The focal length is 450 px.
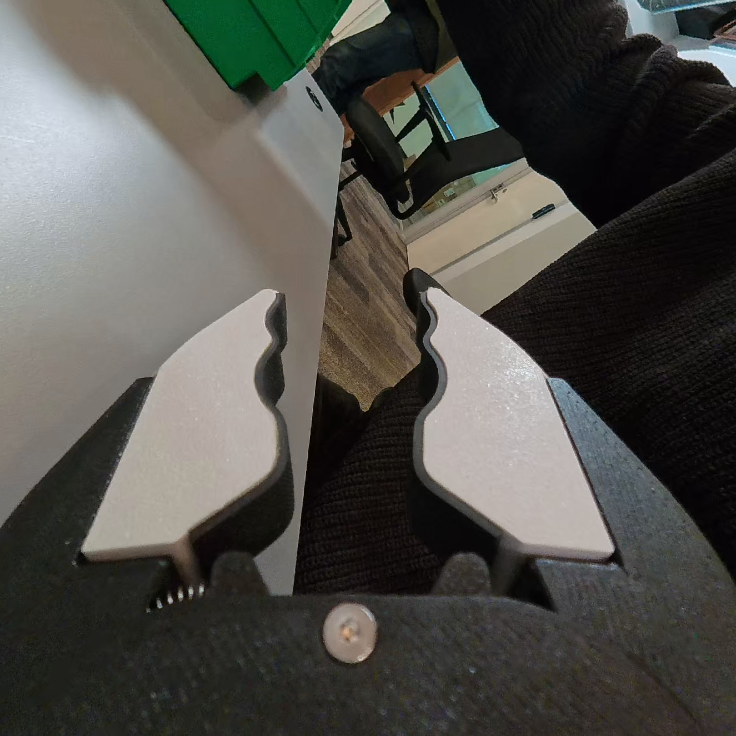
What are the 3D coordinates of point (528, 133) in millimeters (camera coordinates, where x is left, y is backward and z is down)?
(-171, -464, -255)

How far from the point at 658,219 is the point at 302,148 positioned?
11.74 inches

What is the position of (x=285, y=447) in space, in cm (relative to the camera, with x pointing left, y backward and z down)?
(1.4, -7.8, 1.3)

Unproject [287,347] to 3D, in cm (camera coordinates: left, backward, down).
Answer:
(4.4, -23.7, -1.2)

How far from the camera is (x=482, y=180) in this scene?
158.91 inches

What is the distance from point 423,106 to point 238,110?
2.117 metres

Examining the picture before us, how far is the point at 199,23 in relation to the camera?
0.287m

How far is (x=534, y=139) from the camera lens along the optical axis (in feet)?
1.523

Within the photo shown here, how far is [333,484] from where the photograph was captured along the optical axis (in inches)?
11.73

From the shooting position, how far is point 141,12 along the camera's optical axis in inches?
9.79

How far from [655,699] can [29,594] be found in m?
0.073

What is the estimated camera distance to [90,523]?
6.7 centimetres

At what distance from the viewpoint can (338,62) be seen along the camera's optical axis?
183.9 centimetres

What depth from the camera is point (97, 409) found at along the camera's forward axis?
131 mm

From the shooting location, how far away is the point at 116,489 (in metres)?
0.071

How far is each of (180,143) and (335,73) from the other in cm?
203.3
